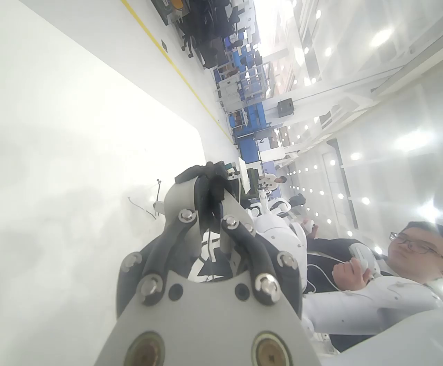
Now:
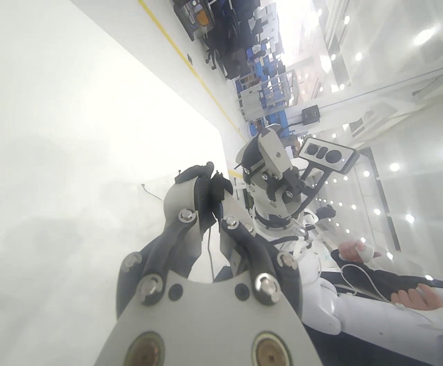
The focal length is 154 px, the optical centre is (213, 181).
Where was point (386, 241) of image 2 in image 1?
[347, 221]
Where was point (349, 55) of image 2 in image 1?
[320, 49]
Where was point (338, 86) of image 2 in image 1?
[310, 79]
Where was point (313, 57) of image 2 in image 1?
[288, 49]
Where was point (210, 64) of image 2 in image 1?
[187, 52]
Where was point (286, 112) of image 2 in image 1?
[263, 104]
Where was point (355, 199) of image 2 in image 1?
[323, 185]
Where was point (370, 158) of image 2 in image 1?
[336, 149]
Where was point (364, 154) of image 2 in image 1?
[331, 145]
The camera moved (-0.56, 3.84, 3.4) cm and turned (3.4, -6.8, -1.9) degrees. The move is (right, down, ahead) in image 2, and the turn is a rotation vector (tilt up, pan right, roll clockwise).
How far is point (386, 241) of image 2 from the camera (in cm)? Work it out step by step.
In image 1: (347, 221)
Lens distortion: small
Corrected for the turn = (347, 221) rotated by (-3.4, 6.8, 1.9) degrees = (384, 242)
Parallax in x = 384 − 386 = -2 px, too small to triangulate
Depth ≈ 463.2 cm
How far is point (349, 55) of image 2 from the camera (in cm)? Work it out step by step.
In image 1: (320, 49)
Lens distortion: small
Corrected for the turn = (320, 49) rotated by (-3.4, 6.8, 1.9) degrees = (348, 57)
Parallax in y = 57 − 55 = 2 px, too small to triangulate
Depth ≈ 474.2 cm
